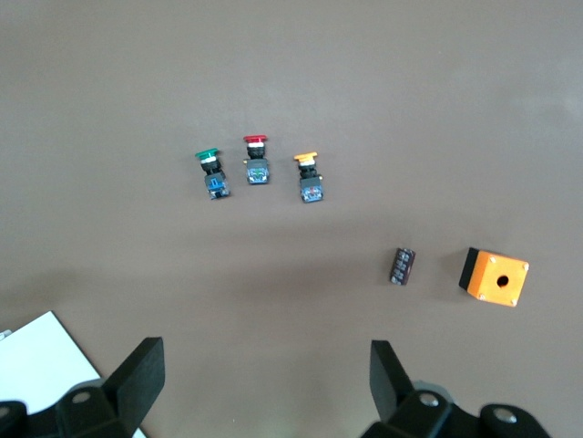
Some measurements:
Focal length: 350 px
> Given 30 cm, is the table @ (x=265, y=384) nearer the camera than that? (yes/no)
No
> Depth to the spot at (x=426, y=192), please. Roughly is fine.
Around 62 cm.
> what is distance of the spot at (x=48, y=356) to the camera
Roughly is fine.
58 cm, roughly.
